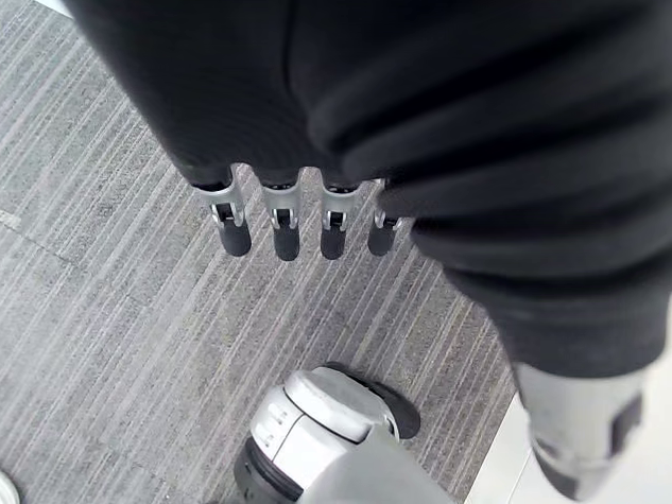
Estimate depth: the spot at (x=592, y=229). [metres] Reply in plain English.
The spot at (x=592, y=229) is at a depth of 0.063 m.
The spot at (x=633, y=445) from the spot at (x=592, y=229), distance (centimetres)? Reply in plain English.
Measured point to point, the spot at (x=633, y=445) and the spot at (x=592, y=229) are 41.7 cm apart.
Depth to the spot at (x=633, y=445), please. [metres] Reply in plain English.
The spot at (x=633, y=445) has a depth from the camera of 0.316 m.
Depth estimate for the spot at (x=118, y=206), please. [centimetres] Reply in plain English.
The estimated depth of the spot at (x=118, y=206) from the camera is 50.6 cm.
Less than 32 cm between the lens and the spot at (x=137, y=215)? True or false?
False
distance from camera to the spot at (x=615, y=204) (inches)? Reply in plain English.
The distance from the camera to the spot at (x=615, y=204) is 2.3 in.
